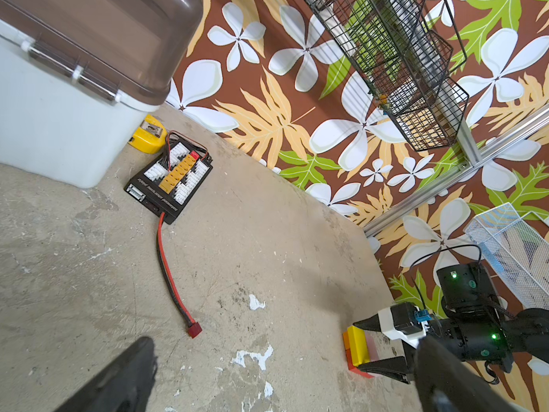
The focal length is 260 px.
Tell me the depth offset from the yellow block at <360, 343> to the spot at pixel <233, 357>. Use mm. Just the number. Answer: -149
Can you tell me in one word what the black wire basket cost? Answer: Unknown
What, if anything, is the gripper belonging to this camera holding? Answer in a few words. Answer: Nothing that can be seen
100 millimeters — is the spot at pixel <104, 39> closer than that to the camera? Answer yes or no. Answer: no
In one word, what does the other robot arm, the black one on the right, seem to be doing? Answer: Grasping
